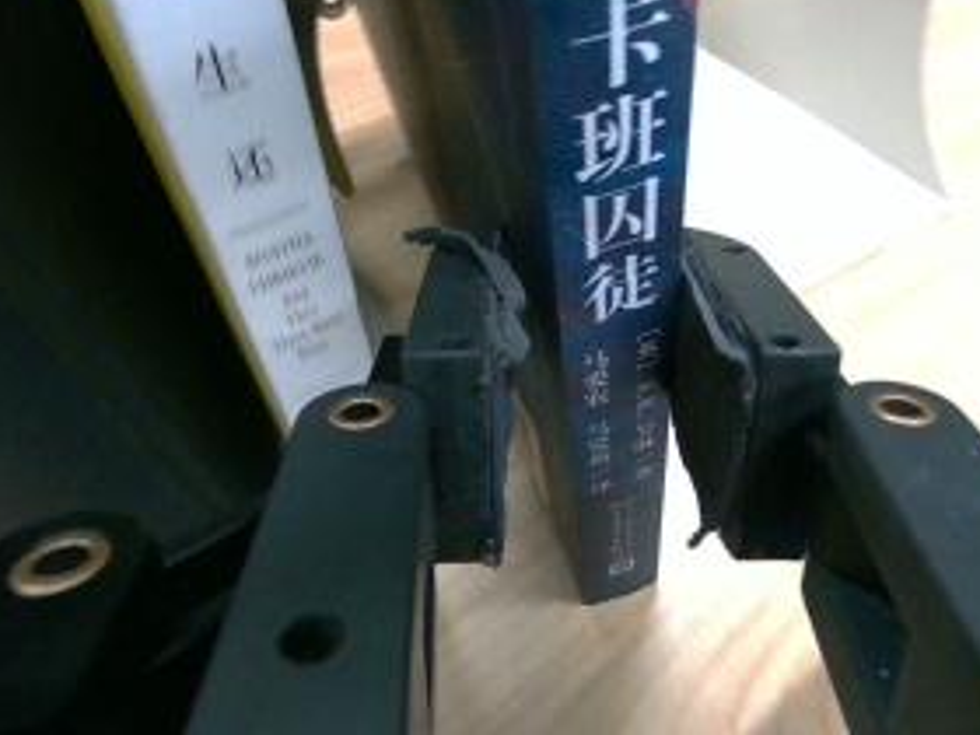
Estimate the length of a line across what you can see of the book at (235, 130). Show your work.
Real span ≈ 1.5 cm
Edges: (158, 165), (308, 98)
Apparent span = √((308 - 158)² + (165 - 98)²) = 164 px
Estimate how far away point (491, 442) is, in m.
0.09
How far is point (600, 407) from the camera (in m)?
0.10
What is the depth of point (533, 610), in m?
0.15
